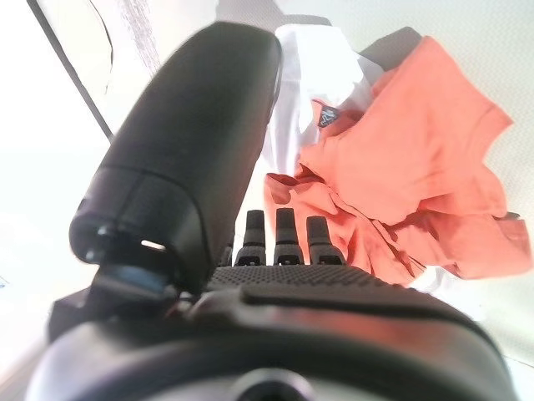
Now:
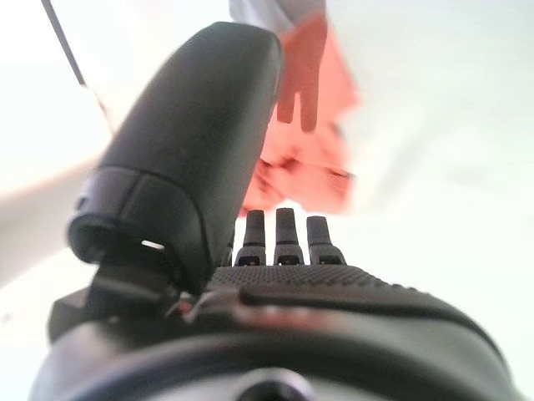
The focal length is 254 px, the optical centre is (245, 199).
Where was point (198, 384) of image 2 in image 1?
moved
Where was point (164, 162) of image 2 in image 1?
on the gripper
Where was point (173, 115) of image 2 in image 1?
on the gripper
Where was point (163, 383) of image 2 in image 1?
on the gripper
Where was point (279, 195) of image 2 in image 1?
[417, 262]
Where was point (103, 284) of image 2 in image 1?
on the gripper
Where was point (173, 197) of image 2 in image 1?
on the gripper
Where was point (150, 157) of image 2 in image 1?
on the gripper
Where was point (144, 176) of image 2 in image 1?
on the gripper
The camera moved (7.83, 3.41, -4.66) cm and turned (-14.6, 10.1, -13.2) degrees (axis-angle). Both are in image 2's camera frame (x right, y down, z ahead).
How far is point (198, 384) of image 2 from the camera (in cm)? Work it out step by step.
In image 1: it moved, so can't triangulate
Depth by eye ≈ 4.2 cm
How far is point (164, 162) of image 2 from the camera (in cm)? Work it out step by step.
In image 1: it moves with the camera, so can't triangulate
Depth by eye ≈ 4.5 cm
